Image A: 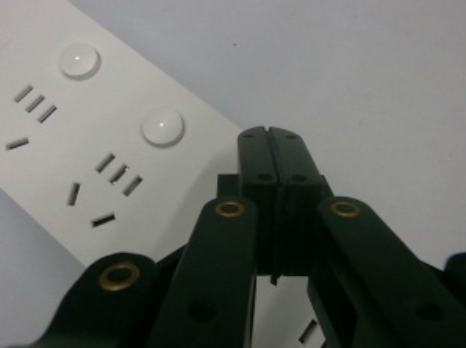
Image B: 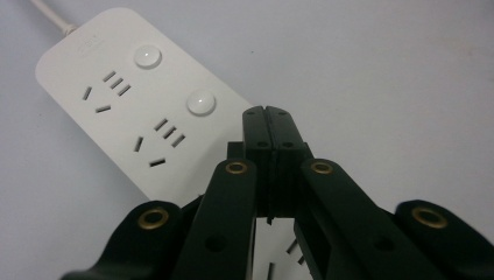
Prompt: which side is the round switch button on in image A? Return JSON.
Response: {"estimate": "left"}

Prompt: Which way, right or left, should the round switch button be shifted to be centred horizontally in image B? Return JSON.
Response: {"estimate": "right"}

